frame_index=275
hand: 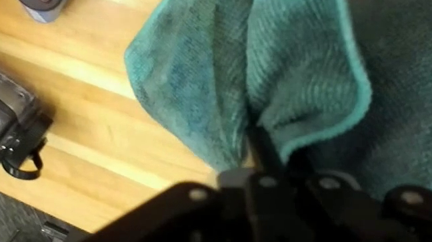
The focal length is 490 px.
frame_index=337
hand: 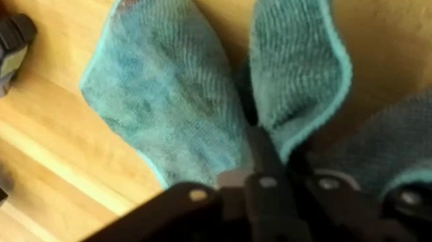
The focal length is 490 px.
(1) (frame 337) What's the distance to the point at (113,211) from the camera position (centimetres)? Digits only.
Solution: 39.7
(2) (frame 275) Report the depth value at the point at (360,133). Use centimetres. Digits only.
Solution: 16.0
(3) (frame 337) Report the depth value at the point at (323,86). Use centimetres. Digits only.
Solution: 15.6
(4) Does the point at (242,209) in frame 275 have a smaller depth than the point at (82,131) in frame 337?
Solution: Yes.
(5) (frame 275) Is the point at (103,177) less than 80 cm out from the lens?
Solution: Yes.
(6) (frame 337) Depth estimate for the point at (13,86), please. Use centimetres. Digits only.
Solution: 37.8
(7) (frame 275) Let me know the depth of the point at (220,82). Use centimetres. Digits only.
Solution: 16.1
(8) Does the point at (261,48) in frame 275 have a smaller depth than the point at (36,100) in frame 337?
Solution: Yes.
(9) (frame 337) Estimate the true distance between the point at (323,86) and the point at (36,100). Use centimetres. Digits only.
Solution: 27.5
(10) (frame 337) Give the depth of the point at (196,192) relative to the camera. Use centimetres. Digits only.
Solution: 11.8
